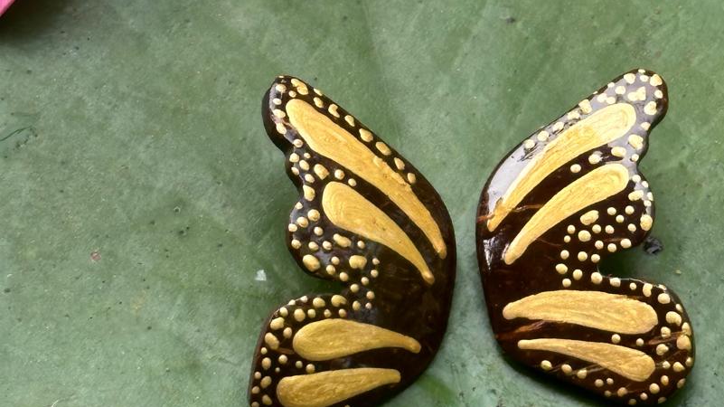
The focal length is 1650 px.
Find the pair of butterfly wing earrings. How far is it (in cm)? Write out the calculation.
Pixel: (516, 260)
Endpoints: (273, 311), (648, 231)
Span in the image = √((648 − 273)² + (311 − 231)²) = 383 px
Actual span ≈ 5.4 cm
Distance from the camera = focal length × actual span / span in the image = 1650 × 5.4 / 383 = 23.3 cm
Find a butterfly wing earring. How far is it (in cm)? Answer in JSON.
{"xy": [366, 264], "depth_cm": 23.1}
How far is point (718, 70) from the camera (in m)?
0.252
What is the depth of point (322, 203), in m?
0.229
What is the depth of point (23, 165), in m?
0.244
